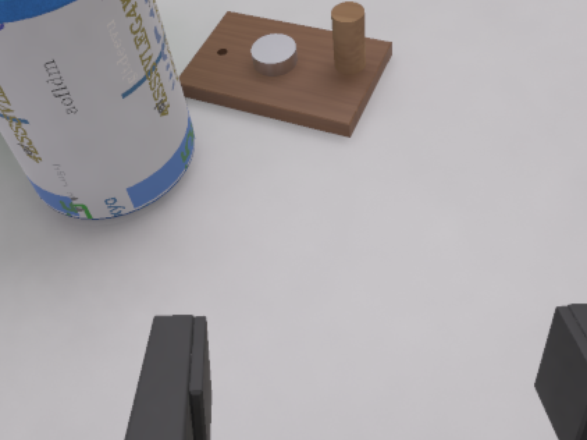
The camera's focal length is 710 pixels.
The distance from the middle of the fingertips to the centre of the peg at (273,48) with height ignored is 19.8 centimeters.
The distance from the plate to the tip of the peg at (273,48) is 0.8 centimeters.
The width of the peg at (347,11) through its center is 1.4 centimeters.
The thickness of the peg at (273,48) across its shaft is 2.1 centimeters.
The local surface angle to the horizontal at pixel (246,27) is 0°.
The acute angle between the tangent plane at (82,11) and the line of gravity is 0°.
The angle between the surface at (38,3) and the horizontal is 46°.
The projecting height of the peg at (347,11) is 3.0 centimeters.
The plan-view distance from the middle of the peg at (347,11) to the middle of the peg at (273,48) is 3.5 centimeters.
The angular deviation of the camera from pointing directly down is 36°.
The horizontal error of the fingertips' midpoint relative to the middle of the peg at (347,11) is 18.9 centimeters.
